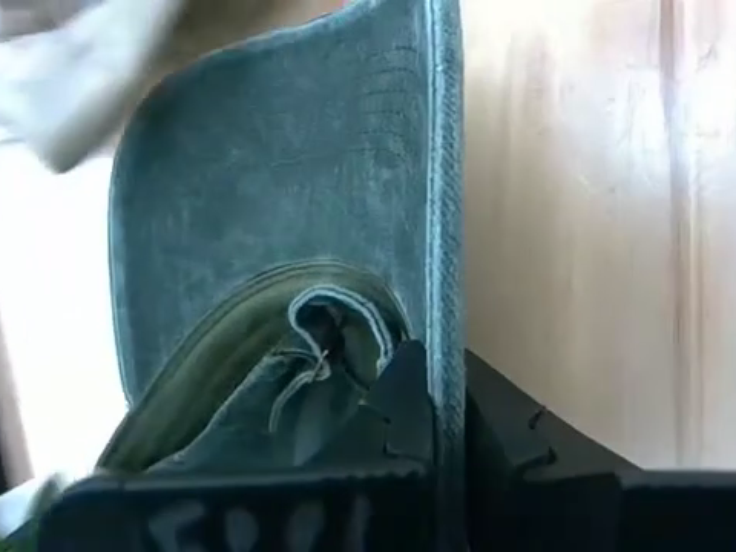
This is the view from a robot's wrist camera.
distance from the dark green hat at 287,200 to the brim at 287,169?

0.4 in

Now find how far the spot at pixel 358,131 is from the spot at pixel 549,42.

2.9 in

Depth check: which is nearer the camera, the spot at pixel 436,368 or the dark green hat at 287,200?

the spot at pixel 436,368

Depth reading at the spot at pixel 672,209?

6.2 in

